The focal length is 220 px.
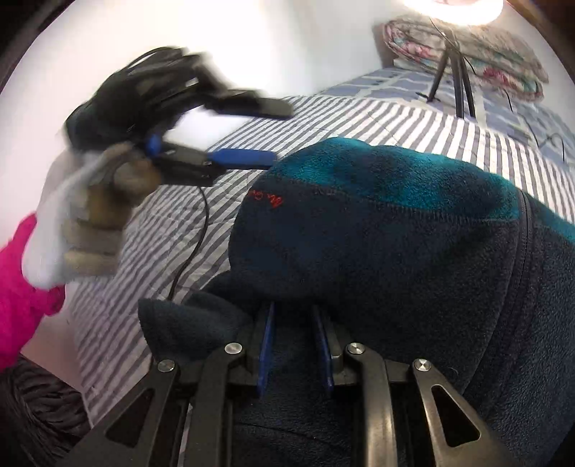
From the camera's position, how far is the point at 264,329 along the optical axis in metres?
0.092

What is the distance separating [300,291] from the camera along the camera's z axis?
0.121 meters

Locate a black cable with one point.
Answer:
[196, 248]

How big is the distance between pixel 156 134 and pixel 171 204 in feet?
0.675

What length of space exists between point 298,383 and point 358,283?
0.192ft

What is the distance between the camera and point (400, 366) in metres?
0.070

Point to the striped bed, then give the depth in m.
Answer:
(377,119), 0.352 m

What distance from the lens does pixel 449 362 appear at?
0.247 ft

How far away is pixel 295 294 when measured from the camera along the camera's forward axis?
12.1 cm

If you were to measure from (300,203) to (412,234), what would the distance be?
0.067 m

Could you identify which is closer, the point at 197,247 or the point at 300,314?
the point at 300,314

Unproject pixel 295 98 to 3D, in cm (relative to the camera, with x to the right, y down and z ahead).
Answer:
(1.6, -40.4, 49.2)

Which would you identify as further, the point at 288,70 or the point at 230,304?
the point at 288,70

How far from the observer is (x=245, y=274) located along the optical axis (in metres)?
0.136

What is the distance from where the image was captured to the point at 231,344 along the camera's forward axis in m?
0.080

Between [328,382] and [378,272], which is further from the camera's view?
[378,272]

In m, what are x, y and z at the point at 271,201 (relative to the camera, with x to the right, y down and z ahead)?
(-0.012, -0.033, 0.143)

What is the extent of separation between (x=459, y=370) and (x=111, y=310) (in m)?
0.374

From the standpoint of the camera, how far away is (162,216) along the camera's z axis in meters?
0.324
